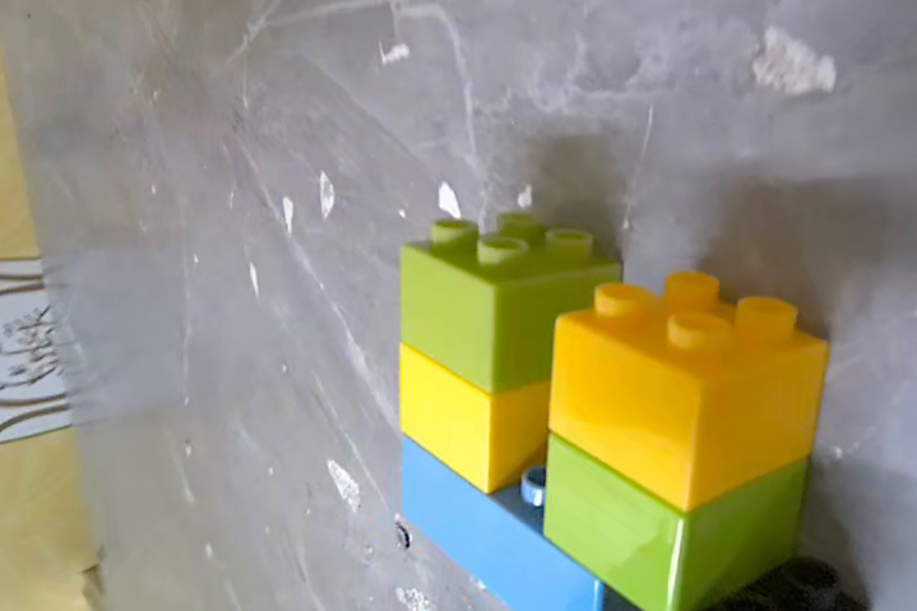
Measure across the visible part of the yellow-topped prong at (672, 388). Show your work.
True size: about 4.4 cm
Edges: (554, 369), (817, 412)
Size in pixels = sqrt((817 - 554)^2 + (412 - 369)^2) = 266 px
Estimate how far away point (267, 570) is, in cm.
37.4
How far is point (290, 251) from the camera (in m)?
0.296
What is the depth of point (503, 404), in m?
0.158
